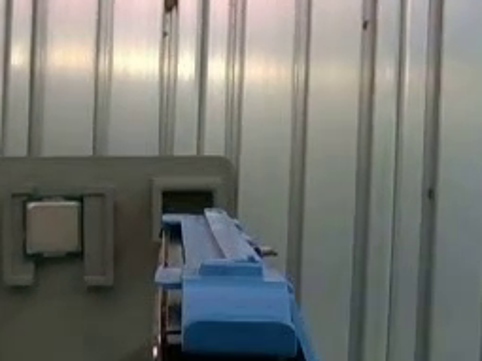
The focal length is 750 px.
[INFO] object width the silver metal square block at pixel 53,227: 3.1 cm
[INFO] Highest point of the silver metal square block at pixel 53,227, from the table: 2.1 cm
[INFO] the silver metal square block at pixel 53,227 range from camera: 43.9 cm
